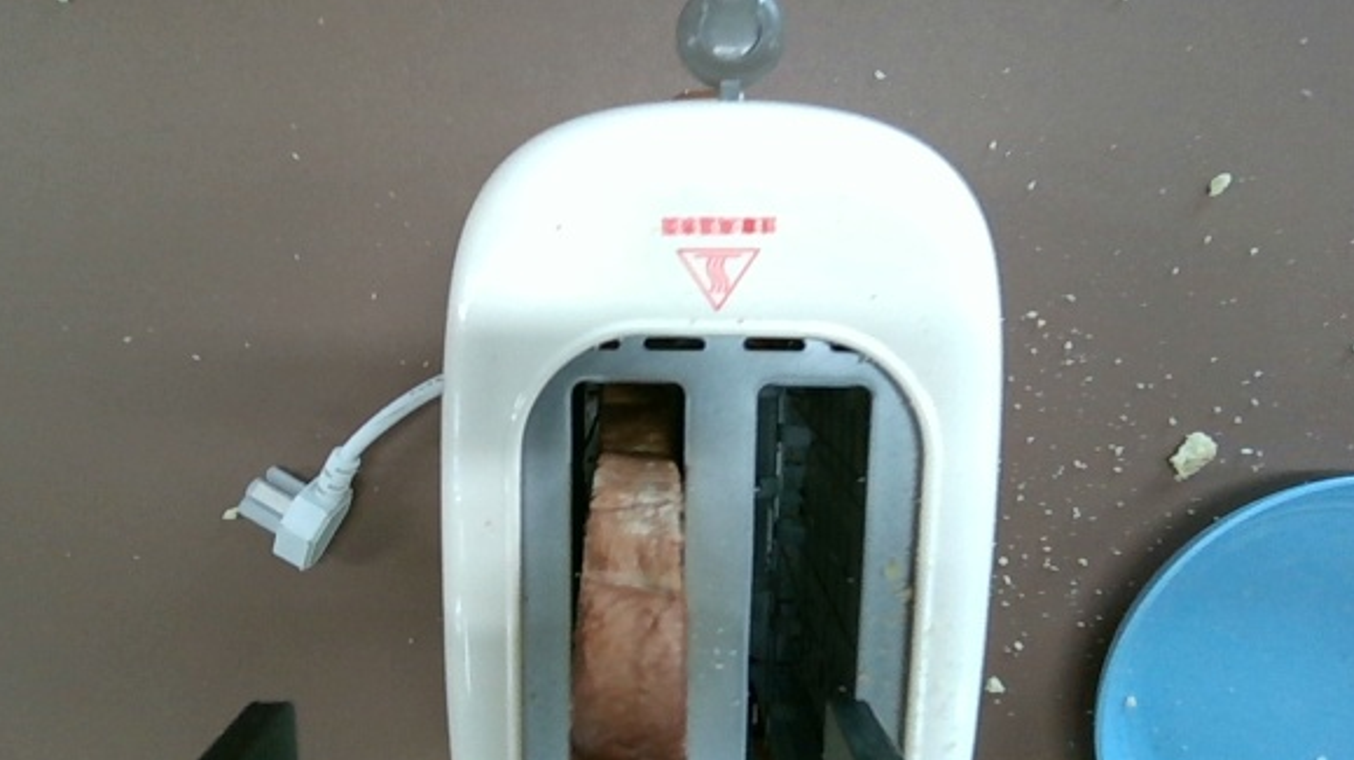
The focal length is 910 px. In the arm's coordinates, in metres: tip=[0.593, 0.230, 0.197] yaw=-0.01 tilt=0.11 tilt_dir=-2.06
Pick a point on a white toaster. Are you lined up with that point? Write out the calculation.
White toaster: pixel (721, 321)
Going straight down, the gripper lands at: (563, 722)
Error right in the picture ≈ 0.031 m
Error up in the picture ≈ 0.067 m
Picture right, in the arm's axes = (cos(yaw), sin(yaw)) = (cos(-0.01), sin(-0.01)) = (1.000, -0.010)
Picture up, in the arm's axes = (-sin(yaw), cos(yaw)) = (0.010, 1.000)
Move = error right × picture right + error up × picture up = 0.031 × (1.000, -0.010) + 0.067 × (0.010, 1.000) = (0.032, 0.067) m
Goal = tip + move = (0.593, 0.230) + (0.032, 0.067) = (0.625, 0.297) m
Length of the move = √(0.032² + 0.067²) = 0.074 m
Lined up (within 0.02 m)? 0.074 ≥ 0.02, so no
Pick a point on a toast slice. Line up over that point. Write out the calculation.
Toast slice: pixel (632, 674)
Going straight down, the gripper lands at: (563, 722)
Error right in the picture ≈ 0.014 m
Error up in the picture ≈ 0.020 m
Picture right, in the arm's axes = (cos(yaw), sin(yaw)) = (cos(-0.01), sin(-0.01)) = (1.000, -0.010)
Picture up, in the arm's axes = (-sin(yaw), cos(yaw)) = (0.010, 1.000)
Move = error right × picture right + error up × picture up = 0.014 × (1.000, -0.010) + 0.020 × (0.010, 1.000) = (0.014, 0.020) m
Goal = tip + move = (0.593, 0.230) + (0.014, 0.020) = (0.607, 0.250) m
Length of the move = √(0.014² + 0.020²) = 0.024 m
Lined up already (within 0.02 m)? 0.024 ≥ 0.02, so no
